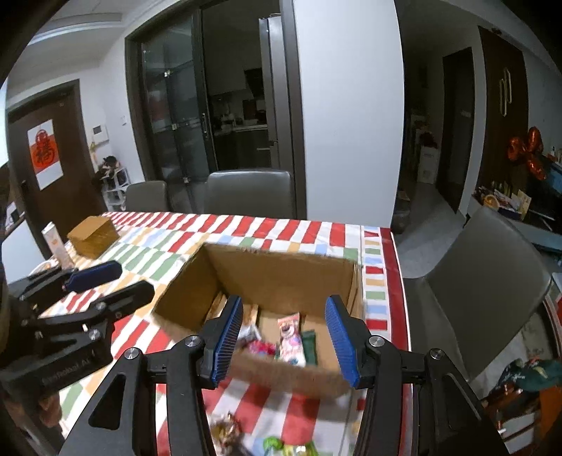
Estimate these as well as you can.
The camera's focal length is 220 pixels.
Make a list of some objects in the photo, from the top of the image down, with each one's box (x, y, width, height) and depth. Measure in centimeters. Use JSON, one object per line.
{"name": "gray chair", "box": [205, 169, 90, 49], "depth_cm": 75.2}
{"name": "gray chair", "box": [125, 181, 45, 31], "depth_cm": 84.4}
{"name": "small brown cardboard box", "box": [153, 243, 210, 154], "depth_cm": 31.9}
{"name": "pink snack package", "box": [277, 313, 29, 54], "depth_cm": 28.6}
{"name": "dark green package", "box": [301, 330, 17, 36], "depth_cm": 31.6}
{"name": "red snack wrapper", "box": [247, 340, 29, 16], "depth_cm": 30.5}

